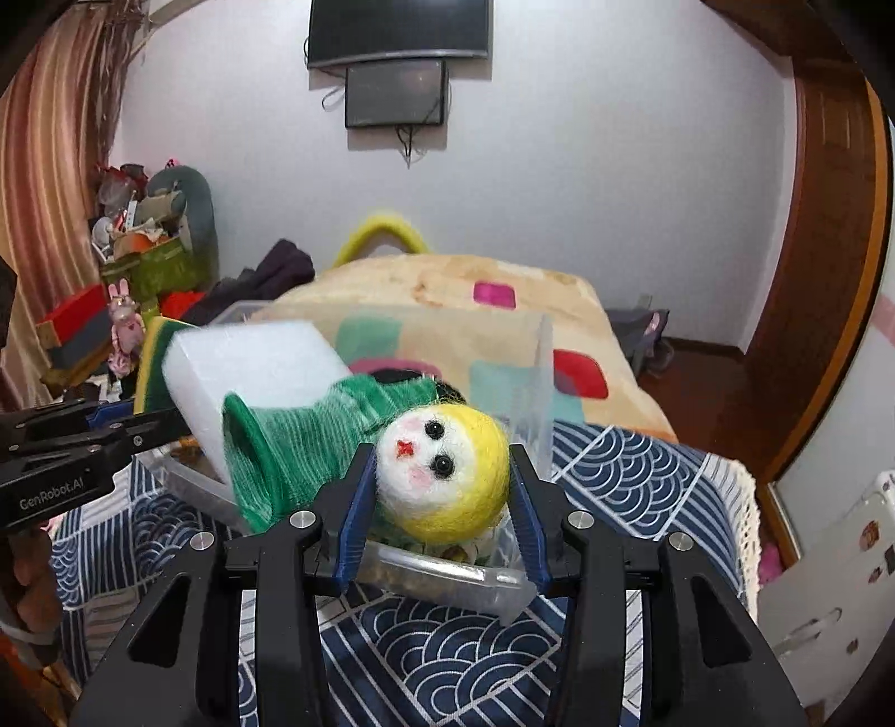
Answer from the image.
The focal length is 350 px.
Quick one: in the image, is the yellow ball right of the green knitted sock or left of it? right
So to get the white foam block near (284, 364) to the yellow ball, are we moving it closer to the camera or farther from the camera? closer
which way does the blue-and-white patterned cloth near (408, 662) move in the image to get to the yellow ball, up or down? up
